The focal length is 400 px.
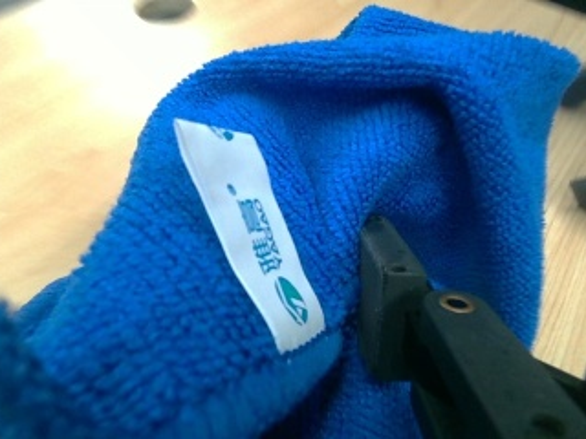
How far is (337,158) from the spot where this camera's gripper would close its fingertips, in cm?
2.8

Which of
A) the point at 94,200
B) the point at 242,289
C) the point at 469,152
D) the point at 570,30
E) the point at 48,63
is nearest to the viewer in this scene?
the point at 242,289

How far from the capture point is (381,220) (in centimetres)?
10.2

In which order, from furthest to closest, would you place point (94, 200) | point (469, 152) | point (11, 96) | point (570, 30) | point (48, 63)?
point (570, 30)
point (48, 63)
point (11, 96)
point (94, 200)
point (469, 152)

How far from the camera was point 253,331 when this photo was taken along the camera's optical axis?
0.075 m

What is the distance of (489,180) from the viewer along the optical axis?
3.86 inches

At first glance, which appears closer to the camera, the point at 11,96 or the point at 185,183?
the point at 185,183

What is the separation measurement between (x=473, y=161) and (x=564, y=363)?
0.462ft

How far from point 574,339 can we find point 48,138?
1.007 ft

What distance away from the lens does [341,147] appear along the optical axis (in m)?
0.101

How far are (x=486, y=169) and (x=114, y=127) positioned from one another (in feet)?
0.738

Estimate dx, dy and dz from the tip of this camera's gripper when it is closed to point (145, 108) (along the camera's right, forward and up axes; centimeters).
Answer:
(-10.2, 14.6, 8.1)

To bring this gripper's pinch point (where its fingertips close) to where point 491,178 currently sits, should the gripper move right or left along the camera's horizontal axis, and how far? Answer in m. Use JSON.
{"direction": "right", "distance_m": 0.044}

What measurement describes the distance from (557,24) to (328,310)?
1.321ft

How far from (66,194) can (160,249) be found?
17.6 cm

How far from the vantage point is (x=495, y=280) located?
0.107 m

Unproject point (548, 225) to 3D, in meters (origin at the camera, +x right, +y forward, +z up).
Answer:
(0.143, 0.229, -0.004)

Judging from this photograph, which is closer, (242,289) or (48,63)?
(242,289)

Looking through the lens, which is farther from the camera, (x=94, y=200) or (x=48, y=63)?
(x=48, y=63)

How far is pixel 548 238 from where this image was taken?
224mm

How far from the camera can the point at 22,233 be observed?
7.86 inches

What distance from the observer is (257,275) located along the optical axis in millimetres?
80

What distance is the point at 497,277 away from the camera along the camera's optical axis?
106 mm

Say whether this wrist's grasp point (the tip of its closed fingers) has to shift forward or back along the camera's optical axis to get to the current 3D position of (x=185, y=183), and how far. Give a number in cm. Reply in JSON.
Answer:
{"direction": "back", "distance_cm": 3.2}

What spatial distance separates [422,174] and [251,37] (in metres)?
0.254

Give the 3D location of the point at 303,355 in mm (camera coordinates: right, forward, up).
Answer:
(2, 81, -28)

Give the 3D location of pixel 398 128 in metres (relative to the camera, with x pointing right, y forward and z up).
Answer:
(0.026, 0.099, 0.022)
